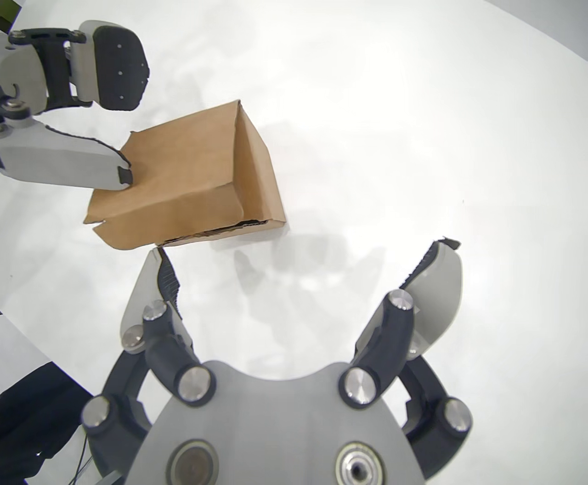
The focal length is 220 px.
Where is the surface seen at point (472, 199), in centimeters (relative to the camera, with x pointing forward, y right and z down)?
(19.2, 16.8, -2.9)

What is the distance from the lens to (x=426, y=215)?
0.649ft

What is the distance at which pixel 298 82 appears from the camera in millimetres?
209

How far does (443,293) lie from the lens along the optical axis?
74 millimetres

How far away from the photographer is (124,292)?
9.64 inches

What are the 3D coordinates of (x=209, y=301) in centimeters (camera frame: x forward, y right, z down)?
(23.0, -8.3, 7.4)

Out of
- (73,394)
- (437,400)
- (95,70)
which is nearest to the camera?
(437,400)

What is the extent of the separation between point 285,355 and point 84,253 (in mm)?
261

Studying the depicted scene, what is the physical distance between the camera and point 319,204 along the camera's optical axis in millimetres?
211

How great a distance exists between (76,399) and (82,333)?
70.8cm

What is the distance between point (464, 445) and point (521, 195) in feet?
0.843

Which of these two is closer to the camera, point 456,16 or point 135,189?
point 135,189

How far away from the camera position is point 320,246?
0.212m

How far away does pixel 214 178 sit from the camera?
0.321ft

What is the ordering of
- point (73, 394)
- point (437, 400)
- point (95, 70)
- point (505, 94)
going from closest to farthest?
point (437, 400), point (95, 70), point (505, 94), point (73, 394)

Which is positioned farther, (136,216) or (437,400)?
(136,216)

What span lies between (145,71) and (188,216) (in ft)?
0.480

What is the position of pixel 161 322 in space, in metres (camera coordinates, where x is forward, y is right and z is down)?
(0.074, -0.043, 0.031)

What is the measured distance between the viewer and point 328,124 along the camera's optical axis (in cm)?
20.7

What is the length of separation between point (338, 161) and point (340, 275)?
0.356 feet

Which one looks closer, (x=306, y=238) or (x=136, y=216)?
(x=136, y=216)

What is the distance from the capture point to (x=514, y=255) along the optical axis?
188 millimetres

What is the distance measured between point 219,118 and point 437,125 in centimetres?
19.4
